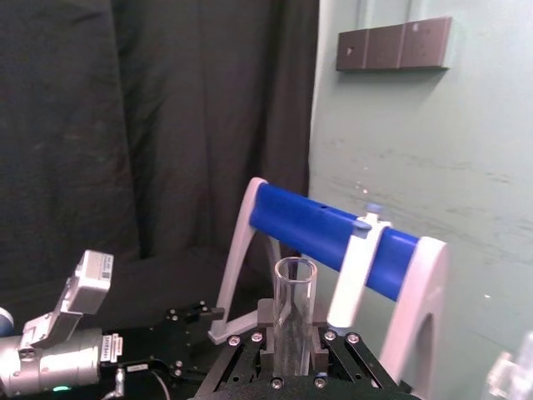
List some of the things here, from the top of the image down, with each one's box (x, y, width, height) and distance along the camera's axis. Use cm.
1. black curtain: [0, 0, 318, 312], 72.8 cm
2. blue and white rack: [209, 178, 238, 222], 32.4 cm
3. clear plastic object: [273, 258, 44, 119], 12.2 cm

